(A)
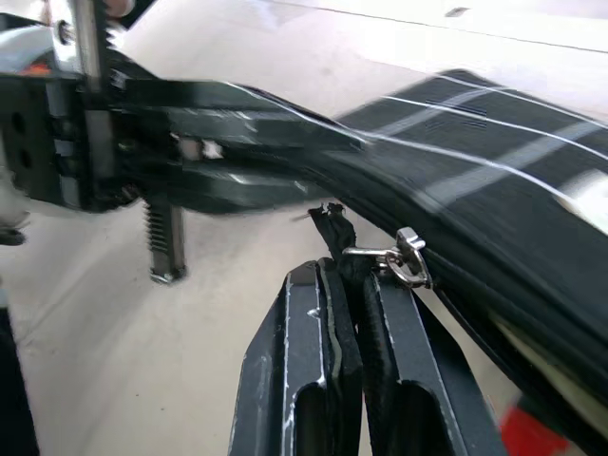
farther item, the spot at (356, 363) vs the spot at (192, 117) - the spot at (192, 117)
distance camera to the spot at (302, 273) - 8.1 cm
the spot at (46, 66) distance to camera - 12.4 cm
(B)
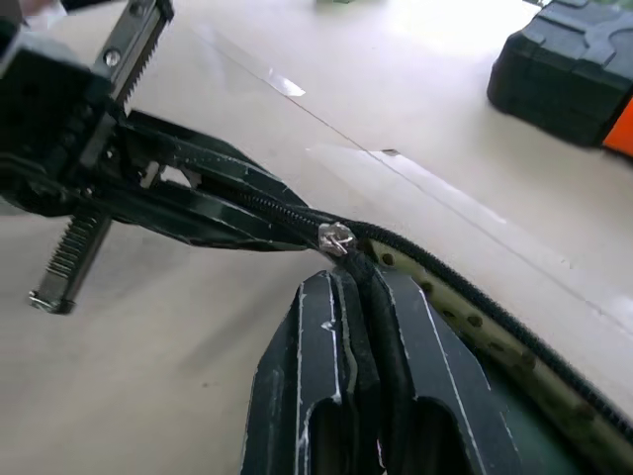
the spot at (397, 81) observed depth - 35.4 cm
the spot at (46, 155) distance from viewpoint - 12.0 cm
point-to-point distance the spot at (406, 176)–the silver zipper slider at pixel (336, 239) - 18.5 cm
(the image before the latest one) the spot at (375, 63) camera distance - 24.9 cm
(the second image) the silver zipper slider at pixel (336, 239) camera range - 10.4 cm
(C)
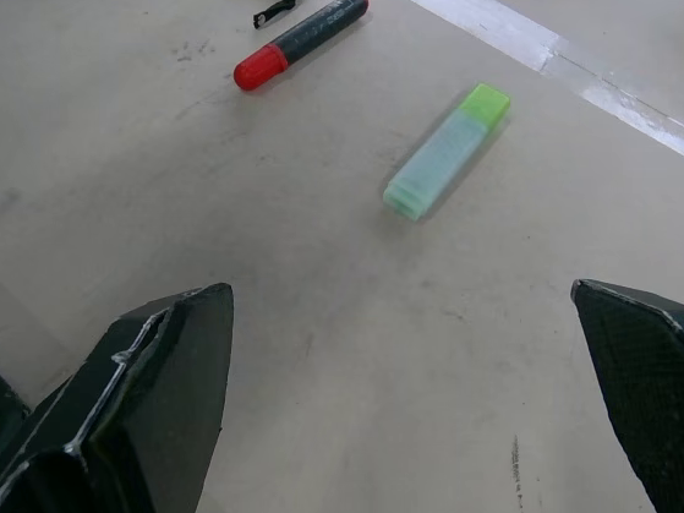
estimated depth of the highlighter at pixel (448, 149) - 23.3 cm
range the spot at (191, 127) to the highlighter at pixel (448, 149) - 12.3 cm
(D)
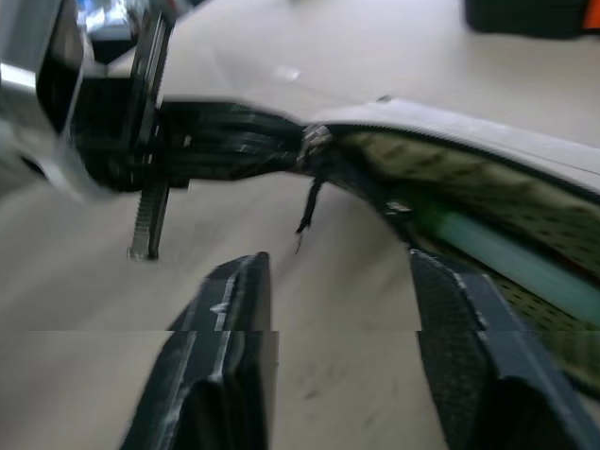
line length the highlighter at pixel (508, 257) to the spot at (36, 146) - 18.9 cm
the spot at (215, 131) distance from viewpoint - 16.8 cm
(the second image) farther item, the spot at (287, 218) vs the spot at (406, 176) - the spot at (406, 176)
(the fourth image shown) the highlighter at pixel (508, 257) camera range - 15.0 cm
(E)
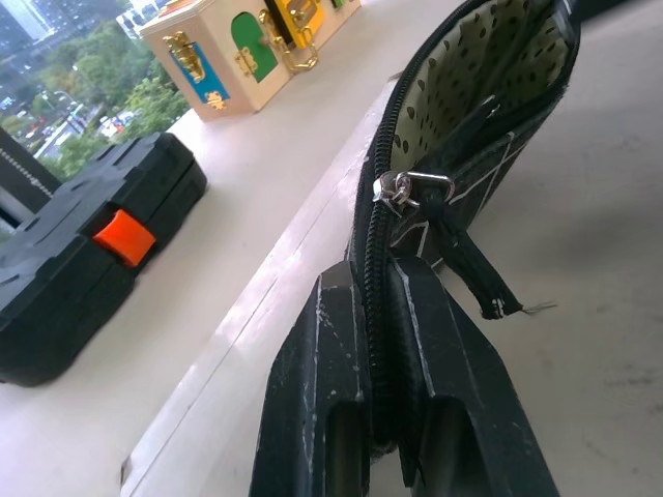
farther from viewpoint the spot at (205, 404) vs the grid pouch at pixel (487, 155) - the spot at (205, 404)
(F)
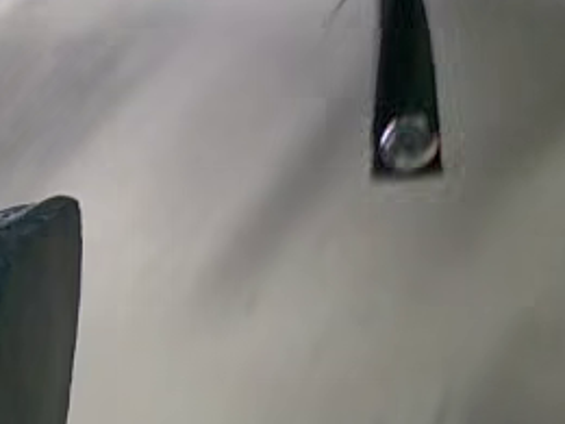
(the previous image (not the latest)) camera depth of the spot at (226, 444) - 18.5 cm
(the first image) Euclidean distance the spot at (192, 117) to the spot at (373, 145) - 4.9 cm
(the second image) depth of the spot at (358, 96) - 33.9 cm
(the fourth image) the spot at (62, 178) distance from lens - 15.6 cm
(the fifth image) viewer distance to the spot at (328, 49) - 50.7 cm
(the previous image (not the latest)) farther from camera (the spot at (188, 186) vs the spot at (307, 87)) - the spot at (307, 87)
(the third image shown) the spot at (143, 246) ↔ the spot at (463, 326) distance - 13.1 cm
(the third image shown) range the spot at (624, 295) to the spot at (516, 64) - 23.4 cm
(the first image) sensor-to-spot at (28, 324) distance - 30.9 cm
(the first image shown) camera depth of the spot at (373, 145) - 9.8 cm
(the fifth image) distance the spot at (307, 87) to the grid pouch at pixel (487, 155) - 37.5 cm
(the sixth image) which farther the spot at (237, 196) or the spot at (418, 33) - the spot at (237, 196)
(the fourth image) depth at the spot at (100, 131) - 15.3 cm
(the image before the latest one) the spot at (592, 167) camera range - 20.3 cm
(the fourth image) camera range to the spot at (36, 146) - 13.8 cm
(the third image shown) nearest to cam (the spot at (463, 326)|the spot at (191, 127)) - the spot at (463, 326)
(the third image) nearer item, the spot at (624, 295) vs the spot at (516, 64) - the spot at (624, 295)
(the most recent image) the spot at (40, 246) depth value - 8.5 cm
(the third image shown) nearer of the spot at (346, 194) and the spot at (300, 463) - the spot at (300, 463)
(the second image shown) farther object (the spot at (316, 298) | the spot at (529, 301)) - the spot at (529, 301)
